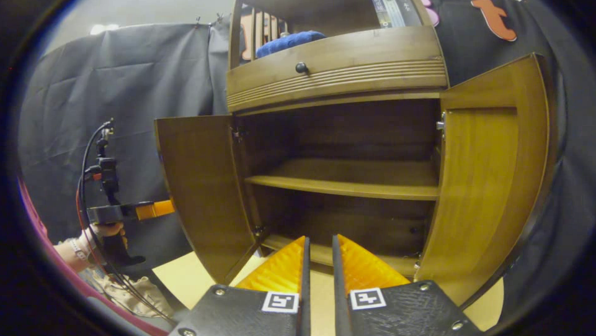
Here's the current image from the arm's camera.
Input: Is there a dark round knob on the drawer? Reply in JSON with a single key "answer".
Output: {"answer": "yes"}
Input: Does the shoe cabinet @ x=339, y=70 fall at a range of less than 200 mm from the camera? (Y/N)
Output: N.
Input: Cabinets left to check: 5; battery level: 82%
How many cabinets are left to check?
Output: There are 5 cabinets left to check.
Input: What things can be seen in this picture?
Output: I can see a wooden cabinet with a drawer and shelf, a rolled-up blue item on top, dark curtains, black and orange gripper fingers with printed markers, and another device with cables at the left.
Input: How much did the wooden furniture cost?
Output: I can't tell its price from the photo.
